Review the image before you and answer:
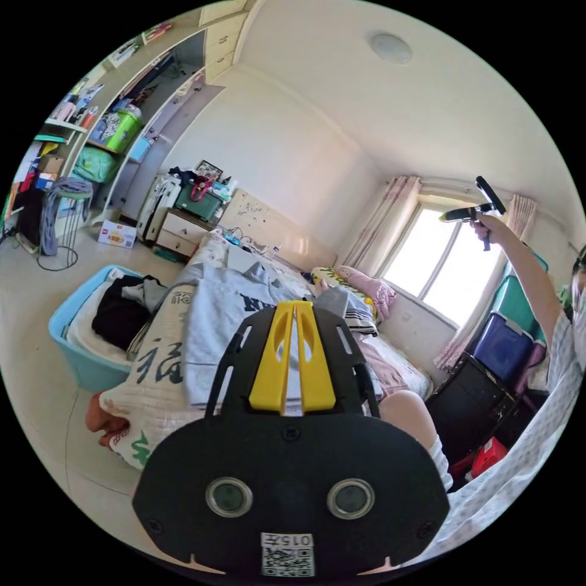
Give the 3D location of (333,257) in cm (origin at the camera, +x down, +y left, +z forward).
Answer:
(-79.8, -74.6, 321.1)

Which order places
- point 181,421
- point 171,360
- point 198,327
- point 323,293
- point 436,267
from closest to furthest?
point 181,421, point 171,360, point 198,327, point 323,293, point 436,267

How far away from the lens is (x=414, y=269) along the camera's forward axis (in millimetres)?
2185

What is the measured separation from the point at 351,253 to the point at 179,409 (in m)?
3.054

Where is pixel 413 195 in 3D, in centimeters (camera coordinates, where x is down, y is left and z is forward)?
(-173.1, -199.8, 215.5)

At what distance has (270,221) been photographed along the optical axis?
2446mm

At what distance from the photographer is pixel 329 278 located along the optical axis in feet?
7.185

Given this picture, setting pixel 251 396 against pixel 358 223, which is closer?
pixel 251 396

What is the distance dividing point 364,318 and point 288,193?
228.2cm

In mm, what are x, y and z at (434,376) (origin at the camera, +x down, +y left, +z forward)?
(816, -1462, 1324)

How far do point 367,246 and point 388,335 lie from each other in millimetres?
1480

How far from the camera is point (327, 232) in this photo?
2.945m

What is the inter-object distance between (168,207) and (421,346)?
10.935ft

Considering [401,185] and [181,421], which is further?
[401,185]

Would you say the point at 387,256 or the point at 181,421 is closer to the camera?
the point at 181,421

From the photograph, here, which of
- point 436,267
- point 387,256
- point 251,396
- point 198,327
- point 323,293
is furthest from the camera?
point 387,256

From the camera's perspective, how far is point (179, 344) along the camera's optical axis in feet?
0.933

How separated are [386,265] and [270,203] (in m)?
2.095

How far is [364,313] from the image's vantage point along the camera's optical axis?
1.046 m

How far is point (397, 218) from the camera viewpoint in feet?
7.578

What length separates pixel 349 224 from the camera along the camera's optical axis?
9.906ft

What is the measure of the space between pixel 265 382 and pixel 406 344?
2223 millimetres

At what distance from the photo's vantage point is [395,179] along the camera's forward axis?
2480 millimetres
